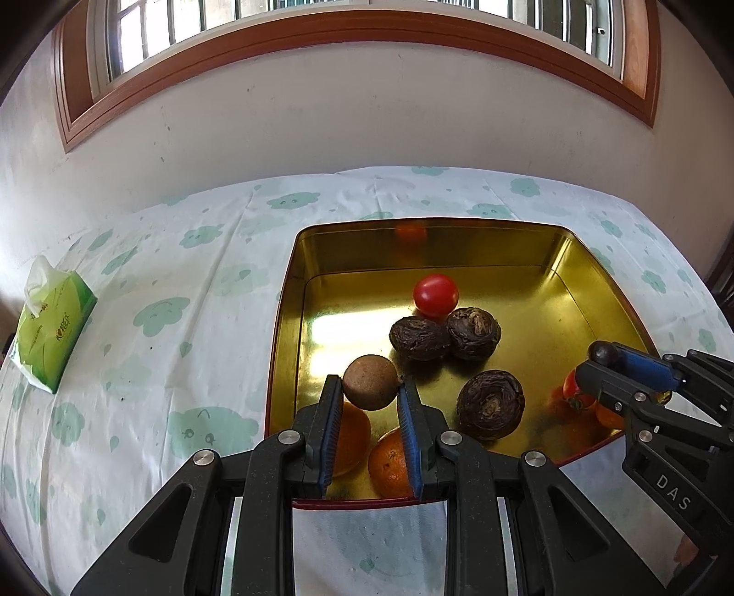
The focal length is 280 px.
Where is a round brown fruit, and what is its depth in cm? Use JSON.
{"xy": [370, 381], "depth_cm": 11.0}
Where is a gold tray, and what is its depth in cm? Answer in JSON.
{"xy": [353, 276], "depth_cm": 23.0}
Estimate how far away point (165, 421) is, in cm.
14.4
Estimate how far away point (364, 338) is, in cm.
19.1
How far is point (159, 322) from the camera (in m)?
0.20
